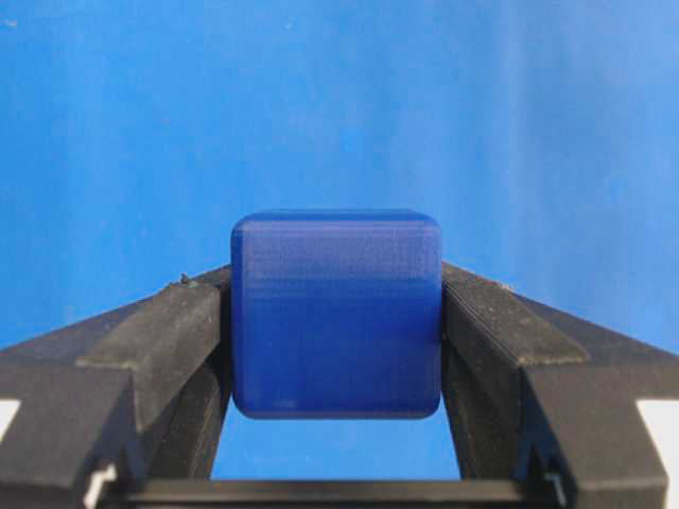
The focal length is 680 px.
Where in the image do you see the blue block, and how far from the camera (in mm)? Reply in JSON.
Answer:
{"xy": [334, 312], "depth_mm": 135}

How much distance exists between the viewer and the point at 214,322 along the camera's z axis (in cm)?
13.7

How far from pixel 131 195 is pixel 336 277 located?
0.781 ft

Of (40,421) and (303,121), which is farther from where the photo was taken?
(303,121)

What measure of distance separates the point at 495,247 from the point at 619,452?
27.5cm

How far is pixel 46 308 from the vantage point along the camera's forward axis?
0.35m

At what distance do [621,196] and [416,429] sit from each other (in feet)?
0.54

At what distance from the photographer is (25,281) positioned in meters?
0.35

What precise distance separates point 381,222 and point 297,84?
22.4 centimetres

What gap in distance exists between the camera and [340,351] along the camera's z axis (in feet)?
0.45

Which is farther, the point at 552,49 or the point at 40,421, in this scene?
the point at 552,49

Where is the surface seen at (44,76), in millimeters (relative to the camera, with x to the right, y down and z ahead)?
(-144, -88, 340)

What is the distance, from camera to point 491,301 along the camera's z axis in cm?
12.4

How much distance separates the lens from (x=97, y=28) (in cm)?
33.8

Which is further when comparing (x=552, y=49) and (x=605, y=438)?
(x=552, y=49)

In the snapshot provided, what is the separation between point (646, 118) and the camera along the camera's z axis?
350 mm

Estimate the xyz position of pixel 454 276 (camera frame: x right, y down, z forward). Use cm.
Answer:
(2.7, 0.6, 14.4)

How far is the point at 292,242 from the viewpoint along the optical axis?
0.13 metres
